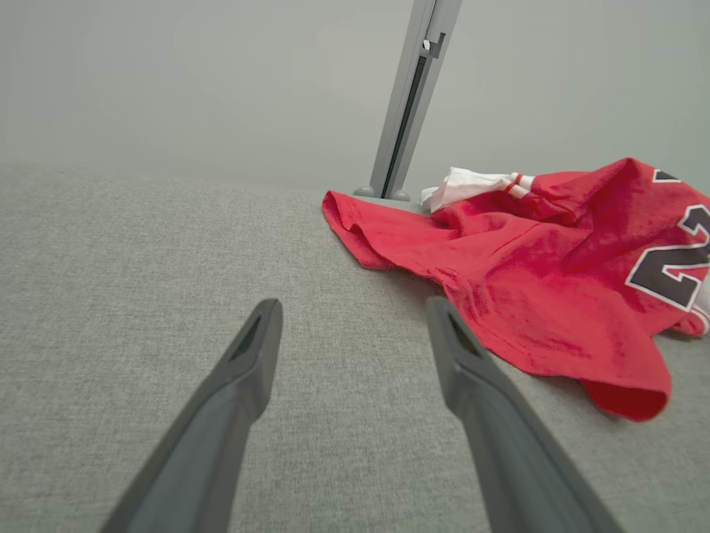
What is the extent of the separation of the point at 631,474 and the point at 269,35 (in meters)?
0.617

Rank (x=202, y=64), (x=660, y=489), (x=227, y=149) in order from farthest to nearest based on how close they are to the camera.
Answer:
1. (x=227, y=149)
2. (x=202, y=64)
3. (x=660, y=489)

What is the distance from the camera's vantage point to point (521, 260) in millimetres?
236

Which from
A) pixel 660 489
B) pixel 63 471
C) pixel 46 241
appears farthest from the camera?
pixel 46 241

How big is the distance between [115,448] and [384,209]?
243 millimetres

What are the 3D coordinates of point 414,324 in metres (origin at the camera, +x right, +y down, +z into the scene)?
(0.034, 0.033, 0.206)

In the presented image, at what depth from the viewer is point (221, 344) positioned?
0.171 metres

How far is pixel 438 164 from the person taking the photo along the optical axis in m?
0.691

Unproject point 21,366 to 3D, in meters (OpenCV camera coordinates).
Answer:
(-0.135, 0.041, 0.144)

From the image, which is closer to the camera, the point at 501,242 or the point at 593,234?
the point at 501,242

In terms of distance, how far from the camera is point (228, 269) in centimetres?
21.7

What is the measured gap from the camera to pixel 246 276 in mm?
215

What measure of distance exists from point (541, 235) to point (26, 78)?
2.275 feet

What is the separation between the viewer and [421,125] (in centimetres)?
64.2

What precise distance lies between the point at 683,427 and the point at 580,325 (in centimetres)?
7.4

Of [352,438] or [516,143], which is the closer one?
[352,438]

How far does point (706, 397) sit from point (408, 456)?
201mm

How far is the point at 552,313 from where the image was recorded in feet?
0.684

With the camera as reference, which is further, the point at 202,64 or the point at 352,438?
the point at 202,64

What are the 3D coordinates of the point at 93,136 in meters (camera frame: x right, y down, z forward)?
(-0.408, -0.203, 0.575)

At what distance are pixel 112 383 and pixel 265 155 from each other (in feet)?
1.782

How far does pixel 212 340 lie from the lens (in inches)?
6.79

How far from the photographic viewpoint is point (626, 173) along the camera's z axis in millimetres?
252
